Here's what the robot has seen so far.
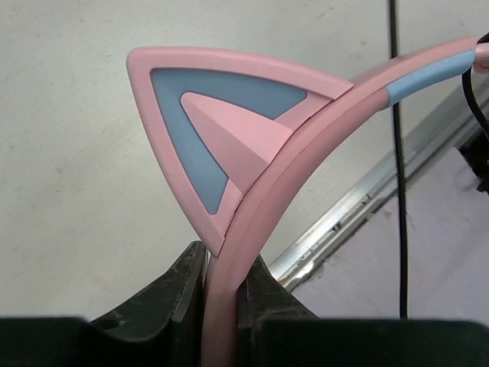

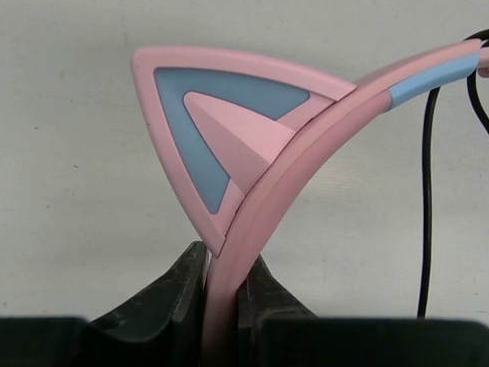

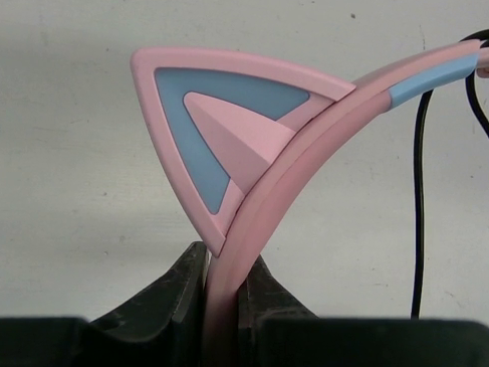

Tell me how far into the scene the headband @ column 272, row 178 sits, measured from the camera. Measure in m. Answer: 0.099m
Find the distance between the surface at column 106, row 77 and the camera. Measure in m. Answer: 0.381m
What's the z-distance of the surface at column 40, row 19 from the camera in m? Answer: 0.365m
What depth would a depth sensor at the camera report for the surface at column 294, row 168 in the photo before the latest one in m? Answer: 0.099m
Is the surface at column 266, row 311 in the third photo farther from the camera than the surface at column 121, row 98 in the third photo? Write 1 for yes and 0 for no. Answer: 0
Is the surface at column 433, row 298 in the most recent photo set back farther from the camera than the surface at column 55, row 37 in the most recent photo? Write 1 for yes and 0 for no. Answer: 1
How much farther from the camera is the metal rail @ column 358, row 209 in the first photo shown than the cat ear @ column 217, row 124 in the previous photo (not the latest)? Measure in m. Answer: 0.327m
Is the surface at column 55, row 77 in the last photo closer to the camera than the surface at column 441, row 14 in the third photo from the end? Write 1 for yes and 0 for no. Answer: 1
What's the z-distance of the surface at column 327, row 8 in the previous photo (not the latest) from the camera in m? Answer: 0.392m
